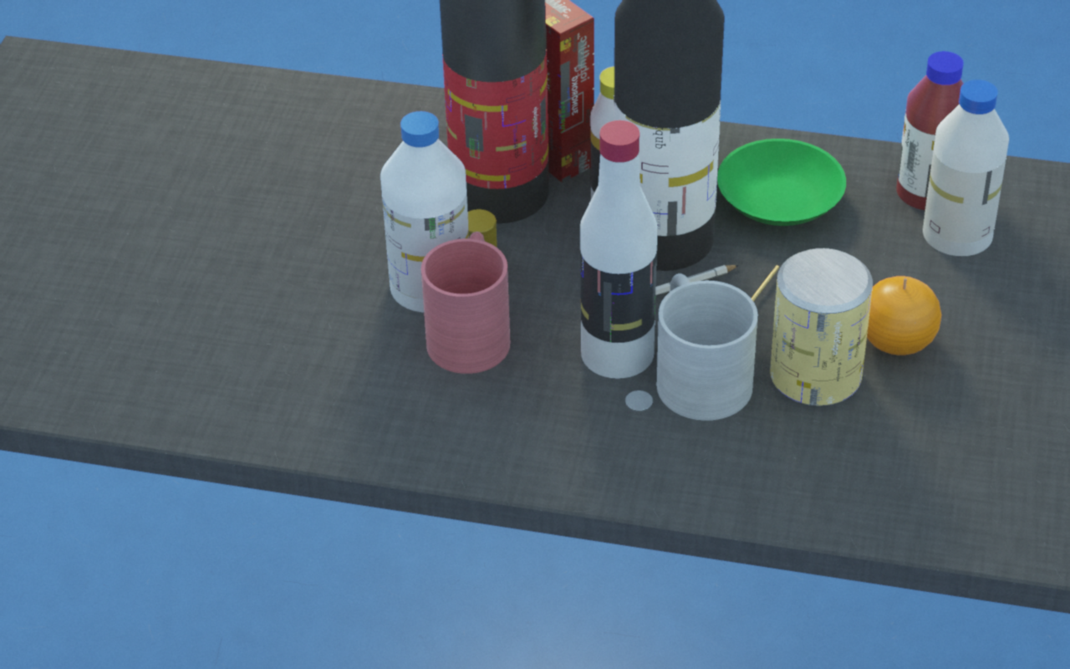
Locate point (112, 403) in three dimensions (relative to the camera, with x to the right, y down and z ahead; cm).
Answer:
(-34.2, 5.6, 179.8)

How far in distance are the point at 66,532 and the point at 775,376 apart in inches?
40.94

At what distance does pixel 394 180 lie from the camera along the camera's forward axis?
179.0 cm

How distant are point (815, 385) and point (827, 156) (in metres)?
0.288

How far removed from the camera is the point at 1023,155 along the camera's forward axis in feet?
9.713

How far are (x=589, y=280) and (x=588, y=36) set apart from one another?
0.260 m

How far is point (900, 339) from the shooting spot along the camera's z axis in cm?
178.6

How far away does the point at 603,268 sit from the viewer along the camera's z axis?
68.06 inches

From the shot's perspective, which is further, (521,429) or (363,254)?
(363,254)

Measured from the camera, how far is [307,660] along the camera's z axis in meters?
2.372

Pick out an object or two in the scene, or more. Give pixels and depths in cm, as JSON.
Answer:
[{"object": "bottle", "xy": [618, 262], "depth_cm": 172.0}]

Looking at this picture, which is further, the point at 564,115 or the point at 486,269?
the point at 564,115

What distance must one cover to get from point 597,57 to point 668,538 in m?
1.536

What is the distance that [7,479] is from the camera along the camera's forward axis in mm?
2570

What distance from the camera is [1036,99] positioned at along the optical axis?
119.91 inches

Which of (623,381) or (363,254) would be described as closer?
(623,381)

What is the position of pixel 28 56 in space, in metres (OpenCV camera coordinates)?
(-0.488, -0.268, 2.140)

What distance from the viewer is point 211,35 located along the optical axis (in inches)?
125.53
